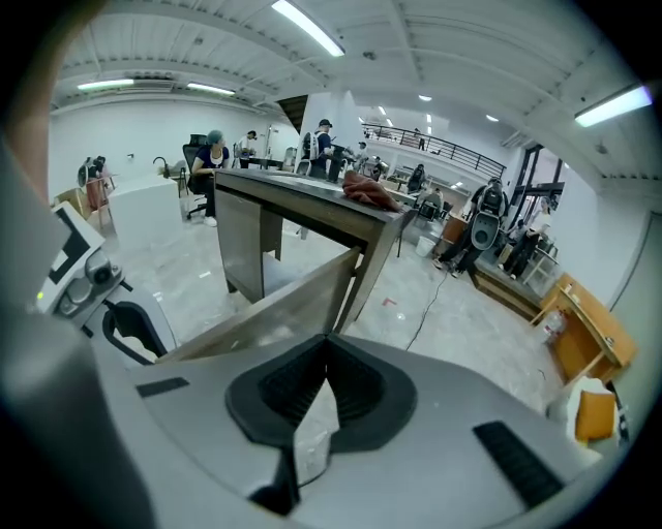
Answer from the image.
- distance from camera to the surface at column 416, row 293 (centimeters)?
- 139.1 centimeters
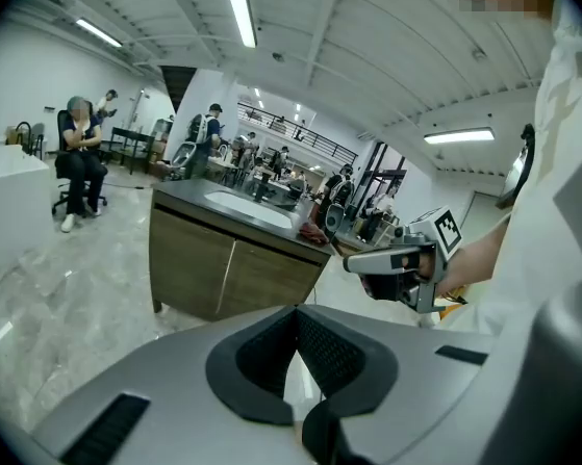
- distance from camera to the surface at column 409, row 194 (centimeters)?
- 388.0 centimeters
